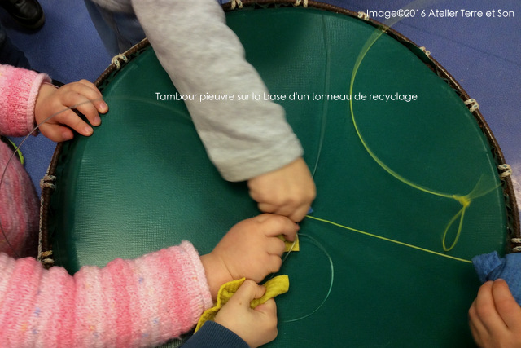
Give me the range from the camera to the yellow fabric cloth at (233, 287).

Estimated at 51.8 cm.

